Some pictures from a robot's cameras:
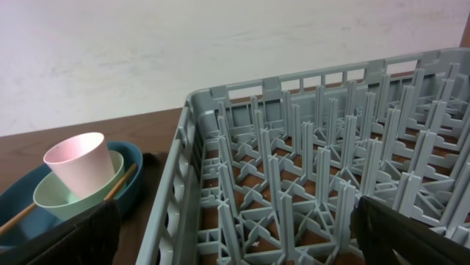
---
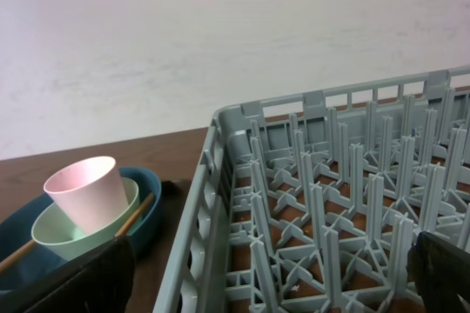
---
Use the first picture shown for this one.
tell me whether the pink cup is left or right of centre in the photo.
Left.
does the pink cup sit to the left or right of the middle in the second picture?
Left.
